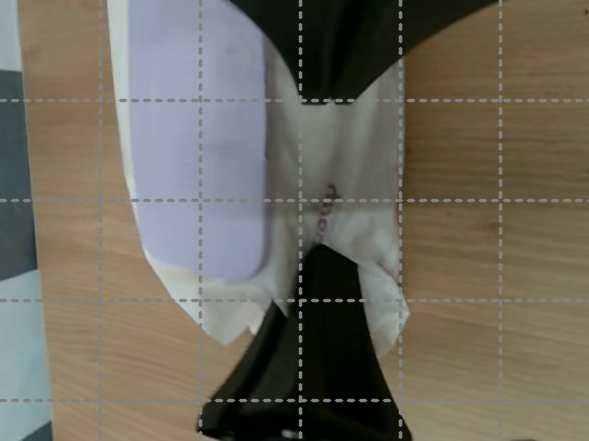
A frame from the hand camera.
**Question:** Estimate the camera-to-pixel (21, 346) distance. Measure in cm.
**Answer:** 36 cm.

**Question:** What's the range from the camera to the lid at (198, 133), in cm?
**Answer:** 16 cm.

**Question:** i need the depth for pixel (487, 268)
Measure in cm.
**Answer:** 20 cm.

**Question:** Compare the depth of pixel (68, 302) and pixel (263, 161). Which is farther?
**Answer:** Pixel (68, 302).

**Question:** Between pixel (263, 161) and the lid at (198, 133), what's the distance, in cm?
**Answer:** 3 cm.

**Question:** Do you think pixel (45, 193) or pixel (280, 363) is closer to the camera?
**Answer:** Pixel (280, 363).

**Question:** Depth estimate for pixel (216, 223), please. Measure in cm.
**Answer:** 16 cm.

